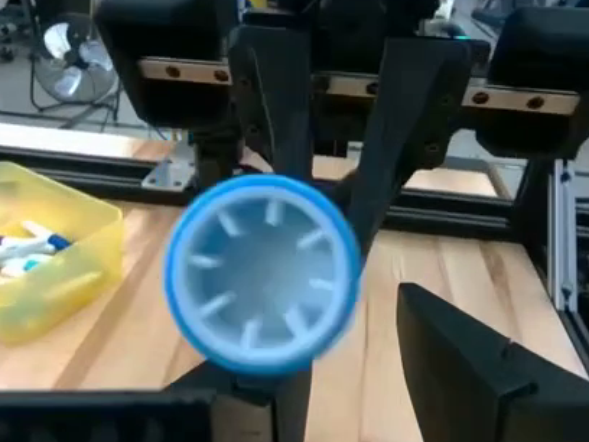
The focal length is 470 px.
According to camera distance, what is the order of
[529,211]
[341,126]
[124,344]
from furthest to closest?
[529,211] > [124,344] > [341,126]

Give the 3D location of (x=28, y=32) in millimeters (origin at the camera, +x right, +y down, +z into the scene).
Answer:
(-2175, -1542, 3872)

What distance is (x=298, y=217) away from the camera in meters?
0.073

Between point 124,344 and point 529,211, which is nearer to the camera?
point 124,344

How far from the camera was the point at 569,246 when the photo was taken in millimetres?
452

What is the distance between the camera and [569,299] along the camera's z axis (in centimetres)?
43.7

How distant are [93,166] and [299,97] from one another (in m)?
0.522

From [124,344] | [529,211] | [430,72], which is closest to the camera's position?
[430,72]

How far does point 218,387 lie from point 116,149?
0.665m

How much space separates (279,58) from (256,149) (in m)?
0.046

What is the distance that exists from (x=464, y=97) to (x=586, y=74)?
40mm

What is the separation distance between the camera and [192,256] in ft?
0.236

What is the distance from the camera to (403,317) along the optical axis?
98mm

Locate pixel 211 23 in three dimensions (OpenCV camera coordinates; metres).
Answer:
(-0.031, -0.073, 0.174)

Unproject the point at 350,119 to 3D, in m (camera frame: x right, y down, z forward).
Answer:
(0.023, -0.042, 0.191)

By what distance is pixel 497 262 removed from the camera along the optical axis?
49.3cm

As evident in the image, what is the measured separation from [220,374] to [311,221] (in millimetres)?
26

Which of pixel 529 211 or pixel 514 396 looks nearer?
pixel 514 396

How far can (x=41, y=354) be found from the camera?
1.190 ft

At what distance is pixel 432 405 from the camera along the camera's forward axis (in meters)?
0.083

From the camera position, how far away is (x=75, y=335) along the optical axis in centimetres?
38.1

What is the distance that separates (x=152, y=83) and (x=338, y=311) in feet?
0.509

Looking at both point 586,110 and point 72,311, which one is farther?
point 72,311
